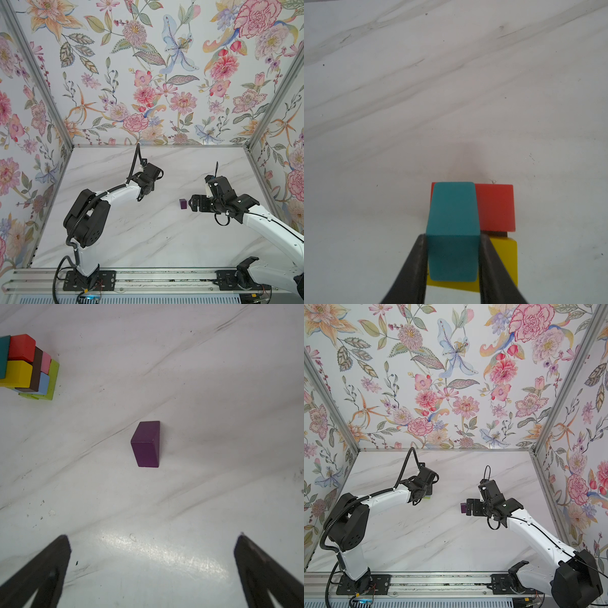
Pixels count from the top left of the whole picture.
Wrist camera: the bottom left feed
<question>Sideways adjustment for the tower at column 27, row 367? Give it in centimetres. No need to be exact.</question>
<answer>Approximately 17 centimetres left.</answer>
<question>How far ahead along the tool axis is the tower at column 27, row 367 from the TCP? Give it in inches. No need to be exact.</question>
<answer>8 inches ahead.</answer>
